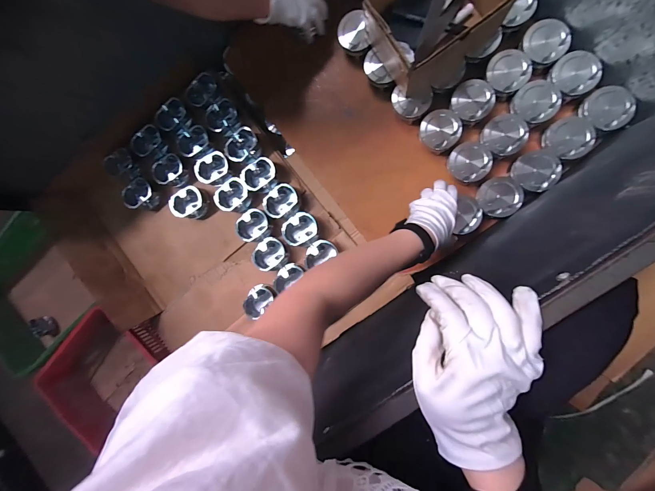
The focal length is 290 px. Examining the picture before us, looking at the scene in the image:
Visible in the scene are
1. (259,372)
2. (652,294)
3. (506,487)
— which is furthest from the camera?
(652,294)

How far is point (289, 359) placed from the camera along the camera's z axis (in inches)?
8.79

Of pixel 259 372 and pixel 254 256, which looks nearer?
pixel 259 372

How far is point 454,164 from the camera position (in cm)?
55.3

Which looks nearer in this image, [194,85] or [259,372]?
[259,372]

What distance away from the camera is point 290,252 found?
2.121 feet

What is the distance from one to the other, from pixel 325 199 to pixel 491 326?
0.466m

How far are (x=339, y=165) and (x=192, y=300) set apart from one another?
475 mm

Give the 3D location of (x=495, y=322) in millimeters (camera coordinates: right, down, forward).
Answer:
(143, 66, 246)

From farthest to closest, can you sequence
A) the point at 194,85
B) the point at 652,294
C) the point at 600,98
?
the point at 652,294 > the point at 194,85 > the point at 600,98

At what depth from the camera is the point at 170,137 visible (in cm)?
68.3

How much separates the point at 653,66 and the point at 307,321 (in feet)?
2.111

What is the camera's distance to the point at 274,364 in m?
0.207

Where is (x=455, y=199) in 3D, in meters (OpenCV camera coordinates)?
(0.223, -0.081, 0.502)

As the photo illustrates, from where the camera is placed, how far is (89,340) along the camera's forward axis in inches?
37.53

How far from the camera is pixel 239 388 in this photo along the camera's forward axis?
176 millimetres

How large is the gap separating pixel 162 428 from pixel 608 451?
129.9 centimetres

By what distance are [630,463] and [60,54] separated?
5.802 ft

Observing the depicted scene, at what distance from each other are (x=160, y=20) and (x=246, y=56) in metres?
0.190

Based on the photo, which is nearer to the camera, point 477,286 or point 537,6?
point 477,286

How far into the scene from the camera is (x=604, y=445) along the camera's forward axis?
87.7 cm

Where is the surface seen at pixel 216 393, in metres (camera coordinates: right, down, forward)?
(-0.066, 0.087, 0.169)

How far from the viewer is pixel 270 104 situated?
2.138 ft
